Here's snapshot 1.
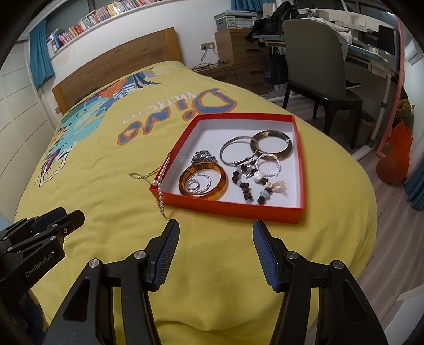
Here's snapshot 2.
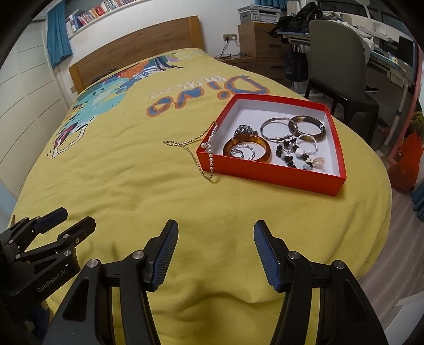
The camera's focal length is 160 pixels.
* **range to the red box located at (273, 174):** 19 cm
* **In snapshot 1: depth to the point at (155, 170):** 29 cm
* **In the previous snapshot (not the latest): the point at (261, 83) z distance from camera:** 158 cm
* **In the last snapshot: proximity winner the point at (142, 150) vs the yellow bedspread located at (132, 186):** the yellow bedspread located at (132, 186)
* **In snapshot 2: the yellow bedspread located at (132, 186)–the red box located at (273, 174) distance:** 21 cm
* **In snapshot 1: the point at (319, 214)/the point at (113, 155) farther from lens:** the point at (113, 155)
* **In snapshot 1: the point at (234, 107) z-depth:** 40 cm
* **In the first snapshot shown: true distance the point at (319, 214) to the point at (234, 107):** 34 cm
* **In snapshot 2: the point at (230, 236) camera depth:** 17 cm
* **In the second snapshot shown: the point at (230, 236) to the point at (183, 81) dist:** 64 cm
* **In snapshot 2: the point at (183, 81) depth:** 58 cm
